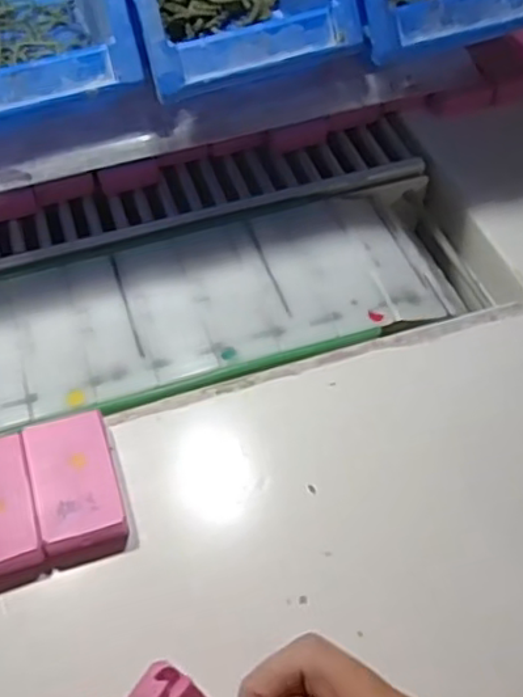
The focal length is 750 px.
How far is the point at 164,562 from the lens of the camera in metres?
0.40

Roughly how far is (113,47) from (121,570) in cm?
27.8

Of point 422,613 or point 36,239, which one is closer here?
point 422,613

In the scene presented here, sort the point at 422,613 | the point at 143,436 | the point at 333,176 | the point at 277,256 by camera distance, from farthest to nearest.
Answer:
the point at 333,176 > the point at 277,256 > the point at 143,436 > the point at 422,613

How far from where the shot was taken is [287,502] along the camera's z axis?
1.365 ft

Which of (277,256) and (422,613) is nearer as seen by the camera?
(422,613)

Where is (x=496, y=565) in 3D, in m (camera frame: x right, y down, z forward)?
(0.120, 0.111, 0.407)

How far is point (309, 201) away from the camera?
53.7 cm

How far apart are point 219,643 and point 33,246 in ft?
0.95

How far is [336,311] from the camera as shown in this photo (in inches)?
18.77

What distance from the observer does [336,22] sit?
1.367 feet

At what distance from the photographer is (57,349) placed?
456 mm

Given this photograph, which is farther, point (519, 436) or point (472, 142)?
point (472, 142)

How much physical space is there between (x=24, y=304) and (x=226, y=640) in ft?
0.78

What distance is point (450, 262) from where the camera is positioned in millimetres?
556

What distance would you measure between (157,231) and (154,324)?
85 mm

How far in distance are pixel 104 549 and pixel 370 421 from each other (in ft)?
0.54

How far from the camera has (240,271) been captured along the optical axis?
494 mm

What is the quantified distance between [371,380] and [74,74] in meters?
0.25

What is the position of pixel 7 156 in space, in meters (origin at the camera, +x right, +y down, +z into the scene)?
(-0.145, -0.110, 0.413)

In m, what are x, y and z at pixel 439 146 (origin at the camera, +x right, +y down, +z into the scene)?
(0.141, -0.161, 0.597)

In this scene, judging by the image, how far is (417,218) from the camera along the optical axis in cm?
57.9

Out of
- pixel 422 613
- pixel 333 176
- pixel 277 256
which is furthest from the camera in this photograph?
pixel 333 176
